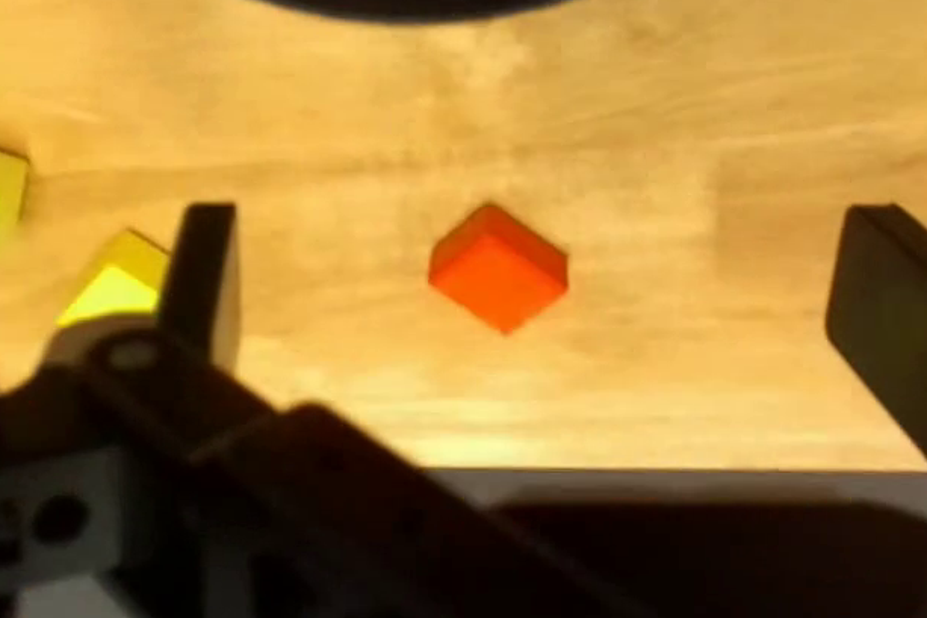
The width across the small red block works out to 0.038 m.
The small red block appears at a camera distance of 0.326 m.
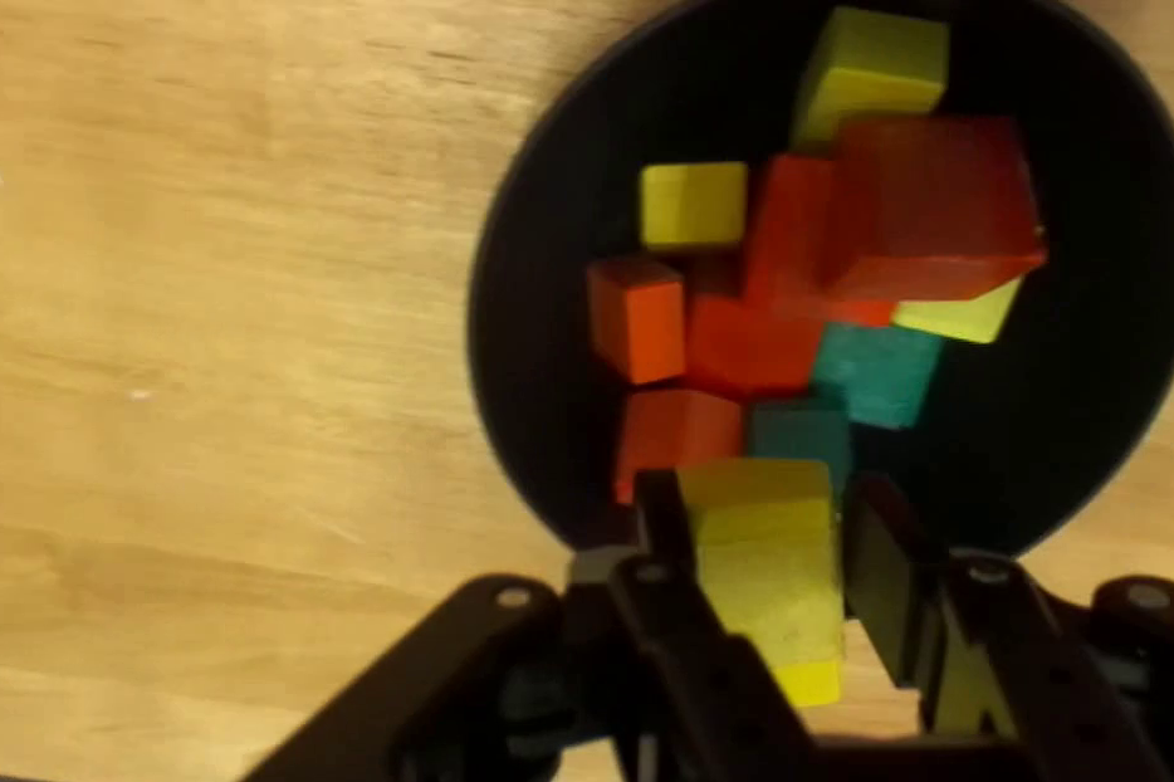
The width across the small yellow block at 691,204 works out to 0.027 m.
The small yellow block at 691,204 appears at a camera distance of 0.236 m.
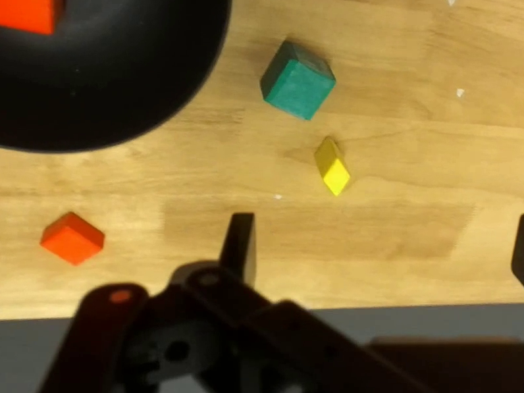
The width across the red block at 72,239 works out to 0.038 m.
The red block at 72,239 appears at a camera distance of 0.344 m.
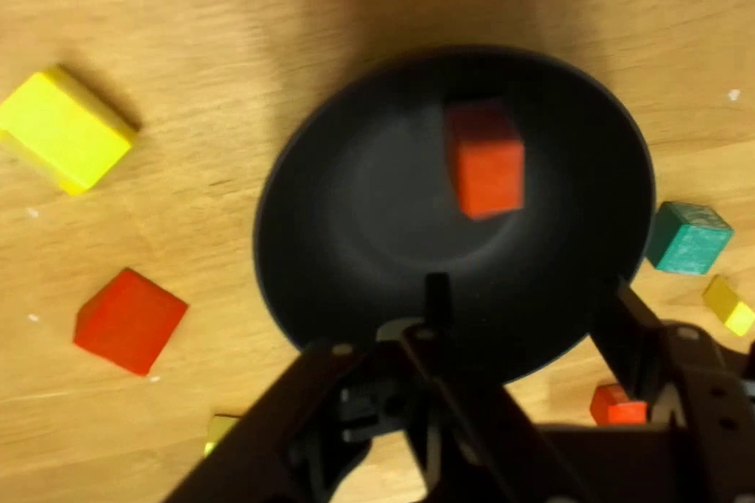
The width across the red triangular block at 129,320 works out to 0.045 m.
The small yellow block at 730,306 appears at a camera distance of 0.334 m.
